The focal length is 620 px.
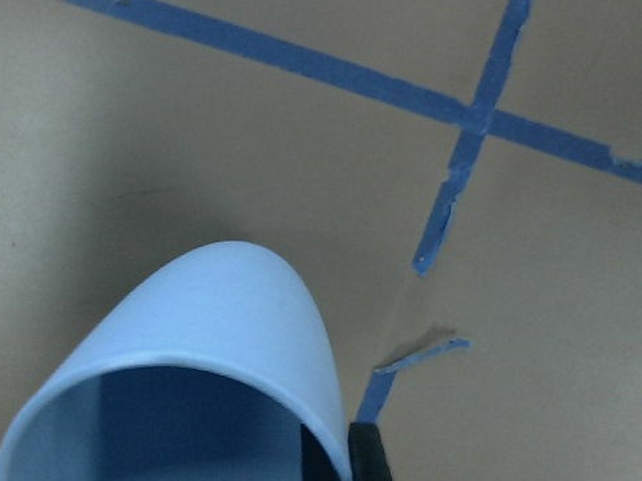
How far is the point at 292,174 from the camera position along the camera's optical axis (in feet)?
0.777

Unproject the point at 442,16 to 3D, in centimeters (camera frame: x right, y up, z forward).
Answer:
(4.4, 8.2, 23.0)

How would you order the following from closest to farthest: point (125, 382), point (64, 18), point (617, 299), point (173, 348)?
point (173, 348)
point (125, 382)
point (64, 18)
point (617, 299)

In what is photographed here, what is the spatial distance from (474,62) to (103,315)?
0.565ft

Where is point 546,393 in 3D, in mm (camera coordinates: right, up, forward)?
(94, -64, 266)

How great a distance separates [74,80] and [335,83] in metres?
0.096

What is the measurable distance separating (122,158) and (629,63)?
0.195m

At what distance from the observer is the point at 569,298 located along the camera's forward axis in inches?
10.15

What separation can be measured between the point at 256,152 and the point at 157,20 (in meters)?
0.059

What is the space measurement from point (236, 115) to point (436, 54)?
78 millimetres

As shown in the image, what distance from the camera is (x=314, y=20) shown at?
0.742ft

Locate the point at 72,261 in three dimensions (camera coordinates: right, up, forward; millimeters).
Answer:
(-96, -8, 235)

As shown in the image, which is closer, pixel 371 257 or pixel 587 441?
pixel 371 257

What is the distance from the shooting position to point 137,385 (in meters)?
0.196

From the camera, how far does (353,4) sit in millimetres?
227

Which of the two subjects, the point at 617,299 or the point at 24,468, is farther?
the point at 617,299

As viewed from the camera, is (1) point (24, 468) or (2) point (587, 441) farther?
(2) point (587, 441)

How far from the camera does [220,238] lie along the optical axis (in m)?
0.239

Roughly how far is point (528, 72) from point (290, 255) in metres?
0.114

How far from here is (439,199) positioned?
0.801 feet

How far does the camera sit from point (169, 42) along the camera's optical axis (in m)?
0.223

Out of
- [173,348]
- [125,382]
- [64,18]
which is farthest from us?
[64,18]

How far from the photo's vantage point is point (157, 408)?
197 mm
